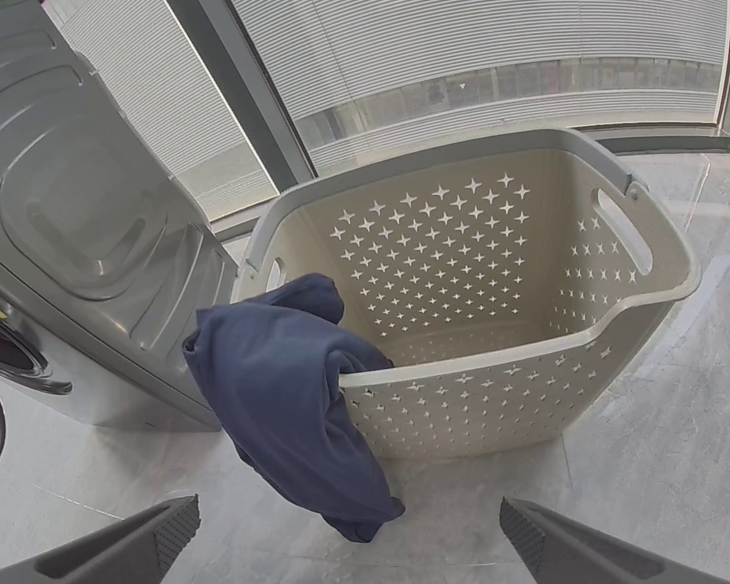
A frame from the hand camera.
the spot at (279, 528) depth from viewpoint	44 centimetres.
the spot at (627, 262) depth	27 centimetres.
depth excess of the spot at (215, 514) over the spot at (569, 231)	11 centimetres.
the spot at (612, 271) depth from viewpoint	30 centimetres.
